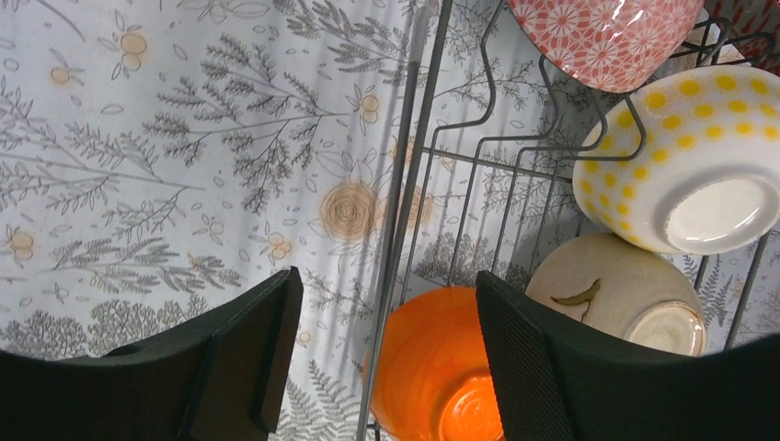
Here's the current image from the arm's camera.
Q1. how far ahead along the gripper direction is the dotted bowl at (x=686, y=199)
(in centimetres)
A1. That'd be 5.9 cm.

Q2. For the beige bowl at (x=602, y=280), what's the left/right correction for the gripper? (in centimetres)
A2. Maybe 13.3 cm right.

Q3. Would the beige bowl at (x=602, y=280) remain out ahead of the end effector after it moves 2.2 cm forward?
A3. Yep.

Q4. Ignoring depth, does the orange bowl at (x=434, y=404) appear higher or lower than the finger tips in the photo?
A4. In the photo, the orange bowl at (x=434, y=404) appears lower than the finger tips.

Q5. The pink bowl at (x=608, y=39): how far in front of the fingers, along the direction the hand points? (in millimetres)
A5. About 107 mm, forward only.

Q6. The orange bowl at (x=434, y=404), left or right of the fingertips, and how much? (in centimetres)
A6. Estimate: 2.6 cm right.

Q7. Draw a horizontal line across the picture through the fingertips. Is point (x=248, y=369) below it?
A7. Yep.

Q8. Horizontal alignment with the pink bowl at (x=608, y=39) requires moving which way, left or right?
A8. Right, judging by the image.

